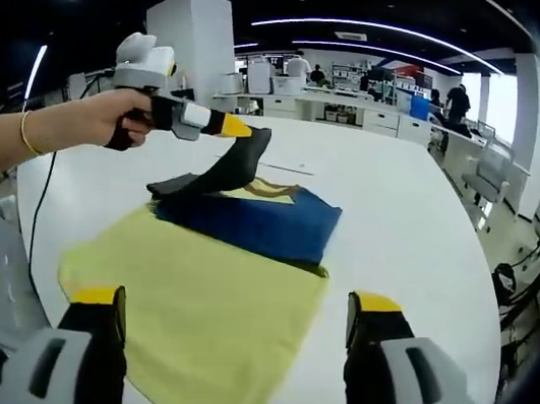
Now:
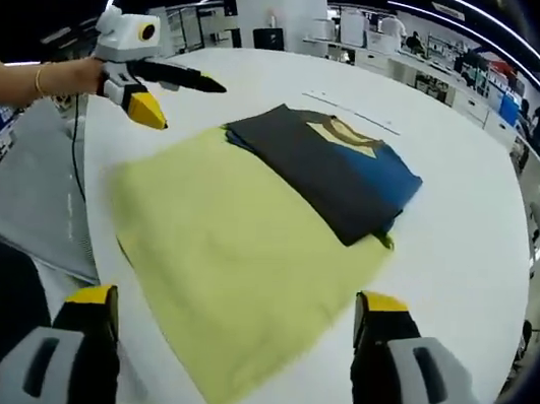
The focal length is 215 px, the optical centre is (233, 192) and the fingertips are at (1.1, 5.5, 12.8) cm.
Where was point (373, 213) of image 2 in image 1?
[305, 250]
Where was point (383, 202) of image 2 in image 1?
[310, 239]
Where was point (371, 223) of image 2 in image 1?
[304, 260]
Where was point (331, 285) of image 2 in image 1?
[285, 320]
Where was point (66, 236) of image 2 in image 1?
[14, 324]
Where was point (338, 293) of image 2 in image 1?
[293, 326]
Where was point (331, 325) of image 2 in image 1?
[294, 354]
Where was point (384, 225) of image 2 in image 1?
[316, 258]
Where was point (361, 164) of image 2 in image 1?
[283, 212]
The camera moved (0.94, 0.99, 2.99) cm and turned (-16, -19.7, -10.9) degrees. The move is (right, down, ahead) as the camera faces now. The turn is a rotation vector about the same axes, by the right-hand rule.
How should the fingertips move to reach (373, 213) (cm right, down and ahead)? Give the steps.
In image 1: (305, 250)
Lens distortion: too large to triangulate
Estimated depth ≈ 21.8 cm
Right of the camera ≈ 16.9 cm
Down from the camera ≈ 2.6 cm
From the fingertips = (right, down, depth) - fingertips = (16.9, 2.6, 21.8) - (1.1, 5.5, 12.8) = (15.8, -2.9, 9.0) cm
If I closed now, would that point be between the fingertips? no
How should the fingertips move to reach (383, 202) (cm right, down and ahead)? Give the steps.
In image 1: (310, 239)
Lens distortion: too large to triangulate
Estimated depth ≈ 22.7 cm
Right of the camera ≈ 19.3 cm
Down from the camera ≈ 1.3 cm
From the fingertips = (right, down, depth) - fingertips = (19.3, 1.3, 22.7) - (1.1, 5.5, 12.8) = (18.2, -4.2, 9.9) cm
If I closed now, would that point be between the fingertips? no
